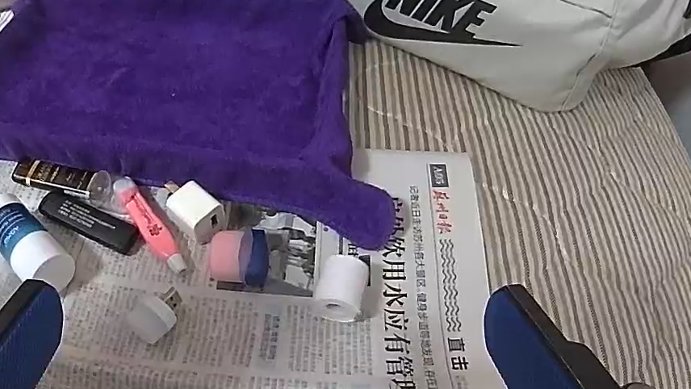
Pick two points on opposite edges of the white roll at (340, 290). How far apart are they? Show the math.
Actual span ≈ 4.1 cm
Endpoints: (332, 320), (350, 255)
Span in the image = √((350 − 332)² + (320 − 255)²) = 67 px
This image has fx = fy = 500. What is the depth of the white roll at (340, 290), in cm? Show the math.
Depth = focal length × actual span / span in the image = 500 × 4.1 / 67 = 30.6 cm
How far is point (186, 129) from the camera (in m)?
0.386
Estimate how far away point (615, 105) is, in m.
0.420
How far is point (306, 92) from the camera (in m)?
0.414
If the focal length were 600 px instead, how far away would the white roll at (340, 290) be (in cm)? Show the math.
Depth = focal length × actual span / span in the image = 600 × 4.1 / 67 = 36.7 cm
